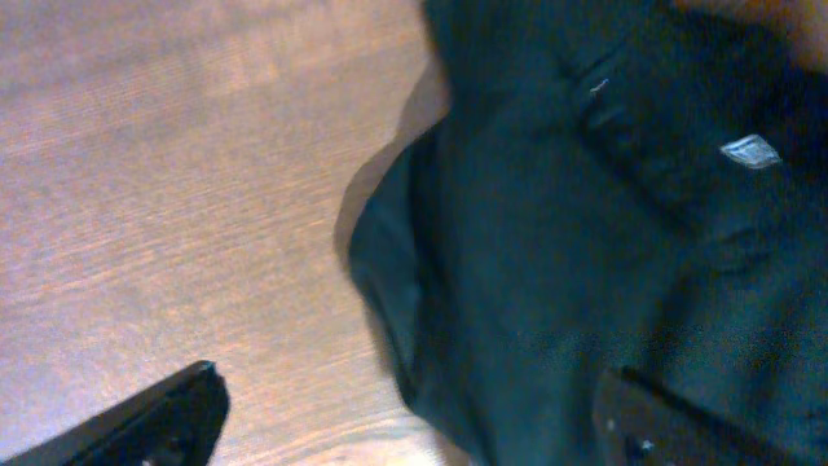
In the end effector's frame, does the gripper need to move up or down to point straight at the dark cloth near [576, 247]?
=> down
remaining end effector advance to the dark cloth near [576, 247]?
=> approximately 15.2 cm
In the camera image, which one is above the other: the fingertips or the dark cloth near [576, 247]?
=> the dark cloth near [576, 247]
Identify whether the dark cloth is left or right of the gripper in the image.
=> right
